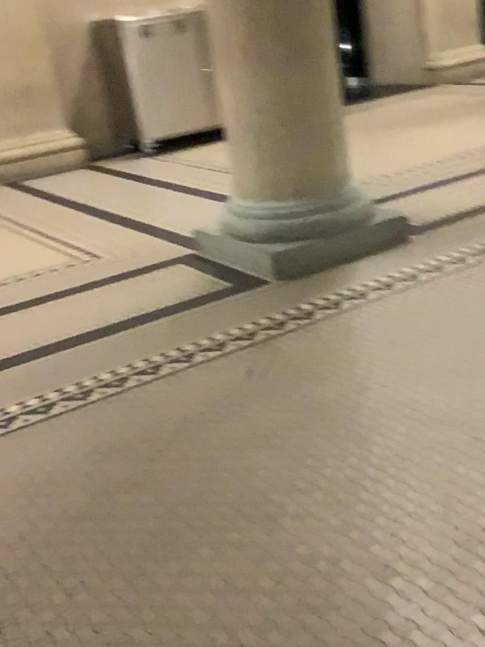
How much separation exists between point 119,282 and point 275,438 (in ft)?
5.76

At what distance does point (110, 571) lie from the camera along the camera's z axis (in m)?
2.20

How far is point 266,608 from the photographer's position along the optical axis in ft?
6.49

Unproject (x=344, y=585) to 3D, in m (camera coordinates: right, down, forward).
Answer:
(0.21, 0.53, 2.00)

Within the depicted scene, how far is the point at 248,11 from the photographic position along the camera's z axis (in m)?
3.89

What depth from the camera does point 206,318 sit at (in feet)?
11.9

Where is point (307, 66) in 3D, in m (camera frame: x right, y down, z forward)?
(0.27, -1.08, 4.05)

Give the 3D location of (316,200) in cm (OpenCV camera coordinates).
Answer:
(32, -54, 422)

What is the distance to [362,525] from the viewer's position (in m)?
2.20

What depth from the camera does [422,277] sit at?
12.1ft

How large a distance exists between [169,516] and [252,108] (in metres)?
2.16

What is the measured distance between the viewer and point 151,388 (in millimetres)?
3137

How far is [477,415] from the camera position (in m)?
2.58

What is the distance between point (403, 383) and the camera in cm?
284
